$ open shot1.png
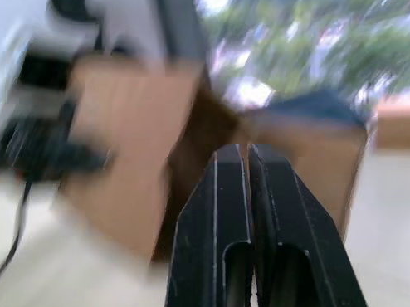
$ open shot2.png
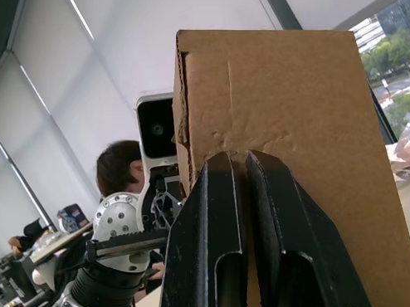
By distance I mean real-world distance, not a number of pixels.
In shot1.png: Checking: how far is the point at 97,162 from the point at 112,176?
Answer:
0.5 inches
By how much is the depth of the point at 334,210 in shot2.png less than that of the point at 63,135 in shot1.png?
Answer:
4.5 inches
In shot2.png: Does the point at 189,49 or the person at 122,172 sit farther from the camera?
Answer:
The person at 122,172
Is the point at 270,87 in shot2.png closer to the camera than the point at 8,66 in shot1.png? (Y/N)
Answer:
Y
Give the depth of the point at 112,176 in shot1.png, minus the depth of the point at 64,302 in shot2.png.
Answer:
-3.6 inches
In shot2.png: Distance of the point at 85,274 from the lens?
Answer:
11.0 inches
